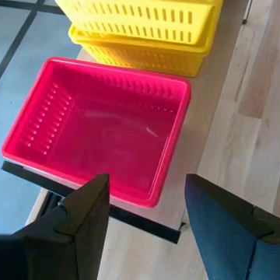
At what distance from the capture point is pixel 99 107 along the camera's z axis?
0.298m

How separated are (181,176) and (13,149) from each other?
172mm

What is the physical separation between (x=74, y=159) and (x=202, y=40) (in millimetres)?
185

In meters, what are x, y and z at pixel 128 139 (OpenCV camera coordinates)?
(-0.013, -0.001, 0.278)

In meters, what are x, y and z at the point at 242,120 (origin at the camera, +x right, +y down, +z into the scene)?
(0.167, -0.031, 0.420)

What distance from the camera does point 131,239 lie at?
387 mm

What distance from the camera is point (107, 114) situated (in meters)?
0.292

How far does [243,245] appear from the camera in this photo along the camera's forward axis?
0.212ft

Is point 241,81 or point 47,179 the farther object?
point 241,81

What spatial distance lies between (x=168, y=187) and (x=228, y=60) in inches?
6.45

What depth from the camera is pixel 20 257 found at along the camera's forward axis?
34mm

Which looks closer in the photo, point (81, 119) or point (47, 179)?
point (47, 179)

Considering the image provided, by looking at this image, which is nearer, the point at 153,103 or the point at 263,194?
the point at 153,103

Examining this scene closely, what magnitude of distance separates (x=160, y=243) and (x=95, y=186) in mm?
323

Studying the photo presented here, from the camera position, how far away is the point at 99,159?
0.277m

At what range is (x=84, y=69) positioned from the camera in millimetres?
262

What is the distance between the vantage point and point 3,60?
170.7 centimetres
